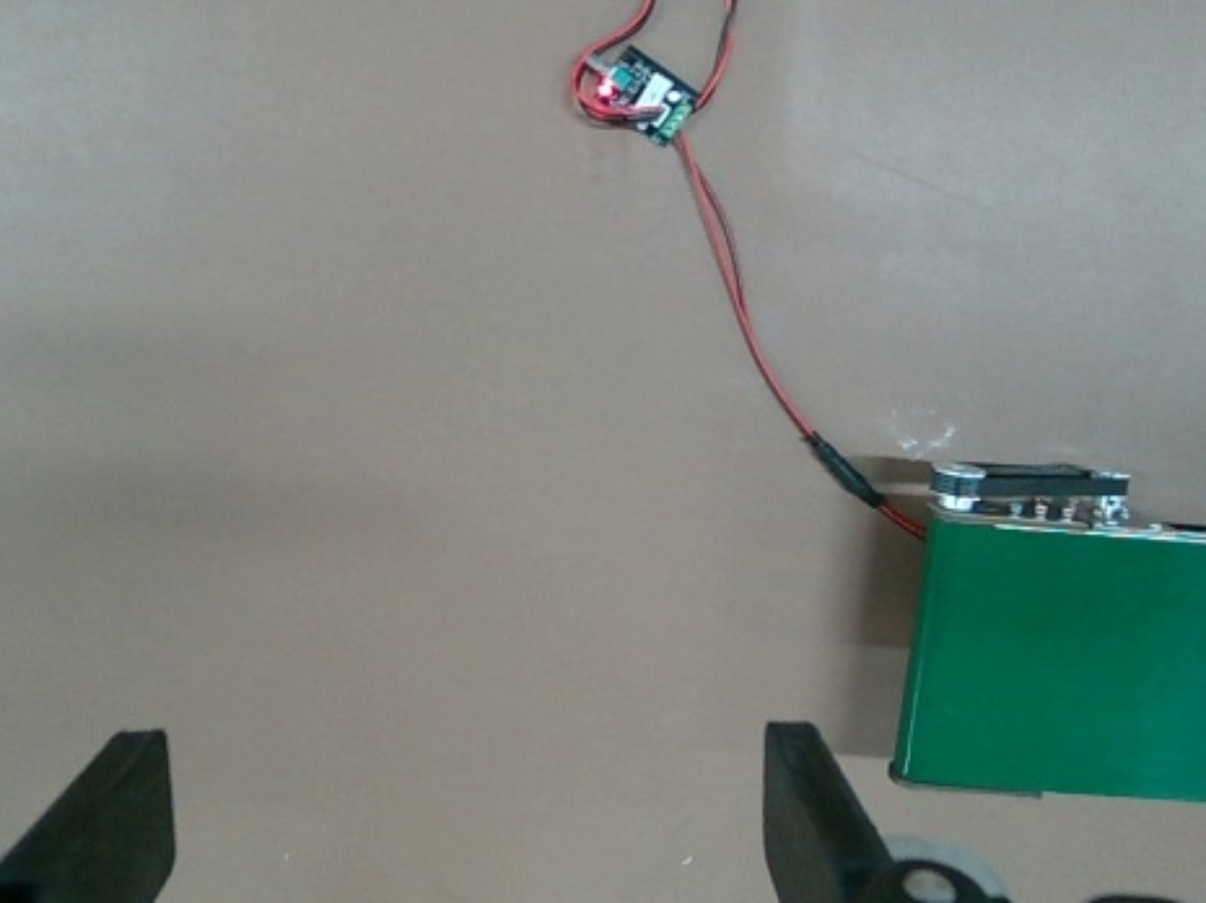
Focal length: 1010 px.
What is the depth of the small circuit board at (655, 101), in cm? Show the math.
Actual size: about 5.1 cm
Endpoints: (607, 67), (683, 121)
Size in pixels = sqrt((683 - 607)^2 + (121 - 67)^2) = 93 px
Depth = focal length * actual size / size in pixels = 1010 * 5.1 / 93 = 55.4 cm
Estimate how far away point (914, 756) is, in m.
0.55
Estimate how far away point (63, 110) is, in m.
0.56
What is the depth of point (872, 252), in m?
0.58
